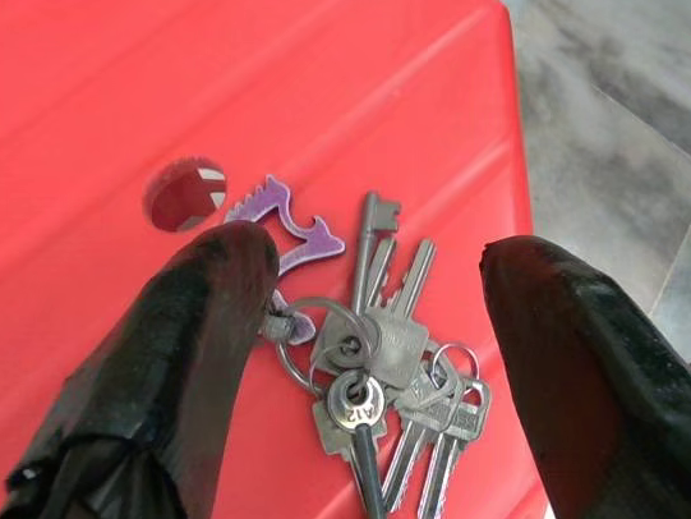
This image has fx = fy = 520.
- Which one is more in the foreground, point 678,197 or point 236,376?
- That would be point 236,376.
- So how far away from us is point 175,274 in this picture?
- Roughly 0.072 m from the viewpoint.
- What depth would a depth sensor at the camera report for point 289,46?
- That's 0.207 m.
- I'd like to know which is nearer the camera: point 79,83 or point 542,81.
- The closer one is point 79,83.
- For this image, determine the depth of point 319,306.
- Point 319,306 sits about 0.167 m away.
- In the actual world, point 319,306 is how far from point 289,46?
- They're about 0.111 m apart.
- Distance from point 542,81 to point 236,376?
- Somewhere around 0.763 m.
